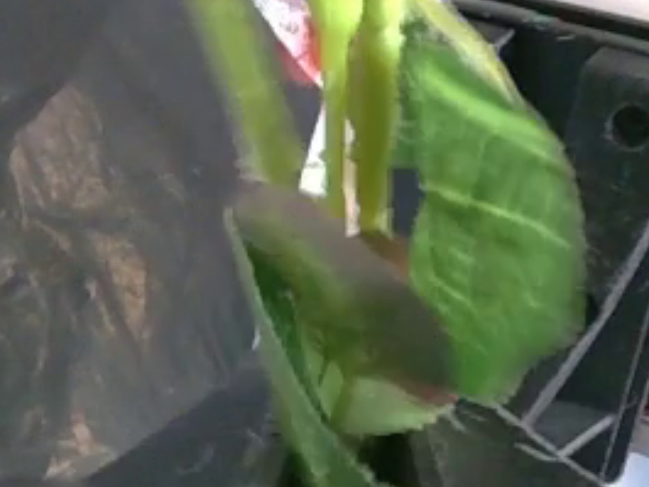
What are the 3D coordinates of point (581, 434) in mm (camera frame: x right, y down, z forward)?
(53, 39, 195)

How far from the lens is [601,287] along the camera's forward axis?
0.167 m

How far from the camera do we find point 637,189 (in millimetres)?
162

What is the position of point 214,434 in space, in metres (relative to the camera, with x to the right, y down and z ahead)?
(-0.011, 0.018, 0.094)

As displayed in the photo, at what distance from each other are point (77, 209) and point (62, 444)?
112mm

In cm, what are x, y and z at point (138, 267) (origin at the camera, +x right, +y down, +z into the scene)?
(-9.1, 1.2, 47.4)

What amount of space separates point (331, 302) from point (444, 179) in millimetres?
22

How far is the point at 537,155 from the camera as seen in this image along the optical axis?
10.4cm

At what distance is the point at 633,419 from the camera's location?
0.668ft

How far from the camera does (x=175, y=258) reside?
49.2cm

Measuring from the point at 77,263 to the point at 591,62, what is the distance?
33.5cm

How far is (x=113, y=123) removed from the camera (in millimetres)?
494

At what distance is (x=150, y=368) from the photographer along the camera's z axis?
18.16 inches

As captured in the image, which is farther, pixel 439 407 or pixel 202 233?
pixel 202 233

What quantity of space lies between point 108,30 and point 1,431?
223 millimetres

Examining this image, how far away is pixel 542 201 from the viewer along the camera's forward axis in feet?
0.342

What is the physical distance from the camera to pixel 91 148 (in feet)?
1.573

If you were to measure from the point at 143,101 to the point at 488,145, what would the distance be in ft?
1.411

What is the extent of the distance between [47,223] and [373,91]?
1.212ft
